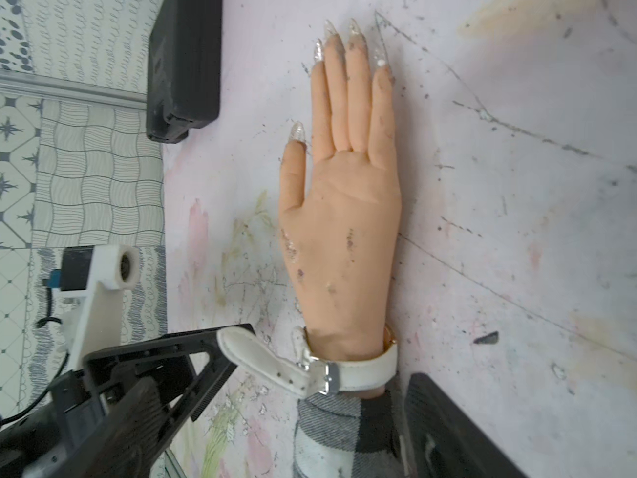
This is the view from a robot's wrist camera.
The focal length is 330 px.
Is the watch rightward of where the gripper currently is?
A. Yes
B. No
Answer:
A
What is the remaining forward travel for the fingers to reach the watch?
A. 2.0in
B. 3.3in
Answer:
A
